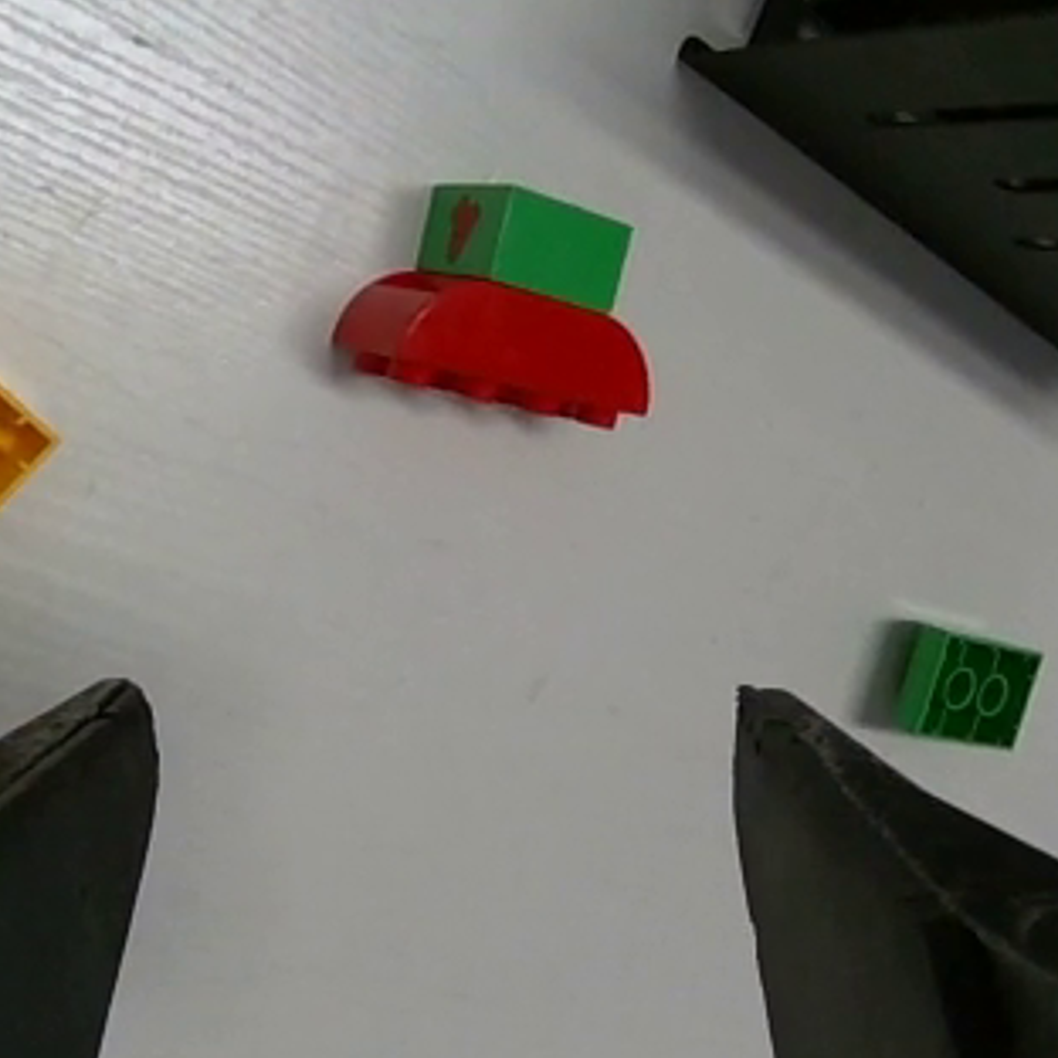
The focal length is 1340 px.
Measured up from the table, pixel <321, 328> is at 0 centimeters.
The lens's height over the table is 26 centimeters.
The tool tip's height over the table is 14 centimeters.
